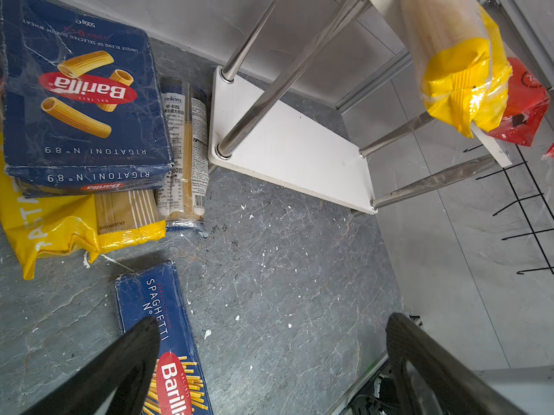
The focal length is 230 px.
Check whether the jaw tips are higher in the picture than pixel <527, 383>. Yes.
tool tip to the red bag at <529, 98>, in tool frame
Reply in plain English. Move the gripper 0.260 m right, 0.065 m up and 0.186 m forward.
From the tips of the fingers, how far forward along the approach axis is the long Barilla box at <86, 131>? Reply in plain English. Approx. 0.192 m.
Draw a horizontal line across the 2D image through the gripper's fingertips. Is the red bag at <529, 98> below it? No.
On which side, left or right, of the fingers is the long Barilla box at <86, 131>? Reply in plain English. The long Barilla box at <86, 131>? left.
